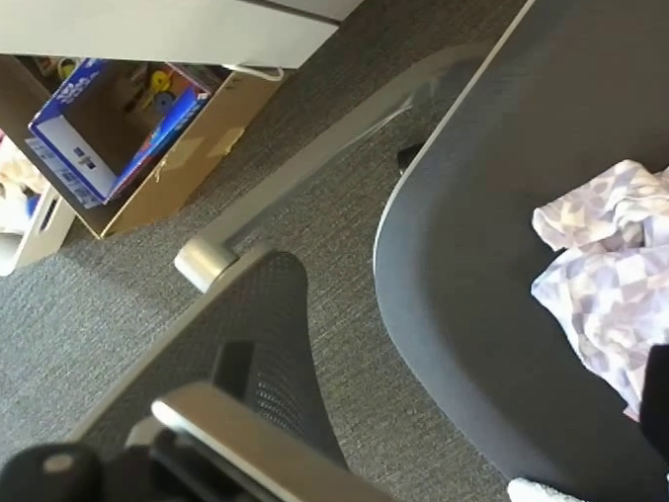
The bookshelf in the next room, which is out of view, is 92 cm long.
Point (485, 447) to point (313, 65), how far? Measure in metres.
Answer:
It's about 0.8 metres.
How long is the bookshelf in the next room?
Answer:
92 cm
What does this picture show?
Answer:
It shows a dark table with a crumpled checkered cloth on it, next to a mesh-backed chair on a carpeted floor with an open cardboard box of items nearby.
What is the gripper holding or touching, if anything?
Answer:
The gripper doesn't appear to be holding or touching anything.
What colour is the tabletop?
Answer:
The tabletop is dark grey.
